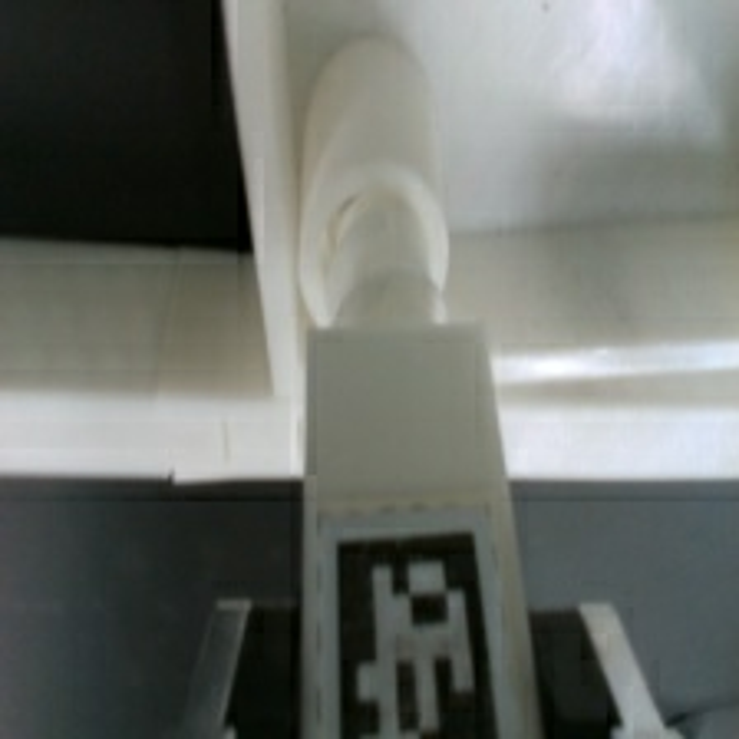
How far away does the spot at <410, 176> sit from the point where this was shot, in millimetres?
The spot at <410, 176> sits about 94 mm away.
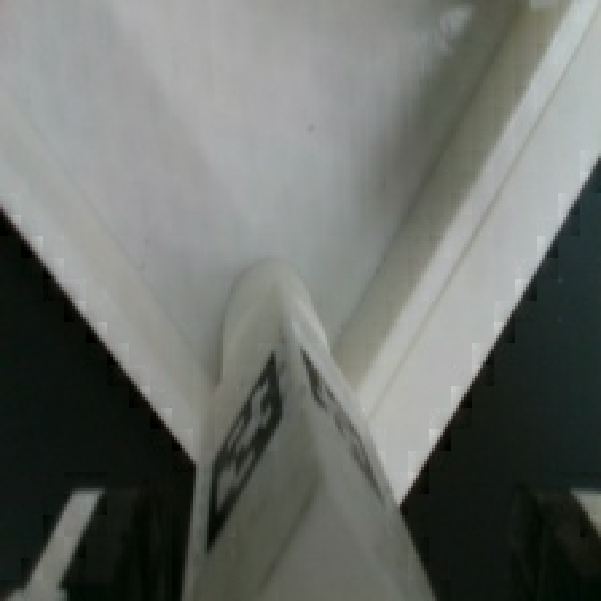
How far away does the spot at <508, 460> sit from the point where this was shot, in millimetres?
The spot at <508, 460> sits about 179 mm away.
